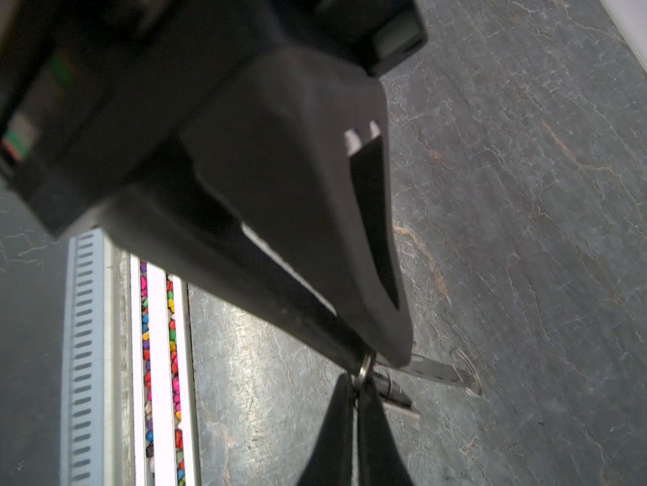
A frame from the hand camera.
**which one closer to camera, the spot at pixel (331,459) or the spot at pixel (63,443)?**
The spot at pixel (331,459)

**which one closer to camera, the spot at pixel (49,368) or the spot at pixel (417,401)?**
The spot at pixel (417,401)

**which one closer to camera, the spot at pixel (260,296) or the spot at pixel (74,360)?**
The spot at pixel (260,296)

**What depth does the camera see the spot at pixel (624,44) at?**
14.6 inches

**dist the spot at pixel (74,360) to the spot at pixel (49,368)?**
1.0 inches

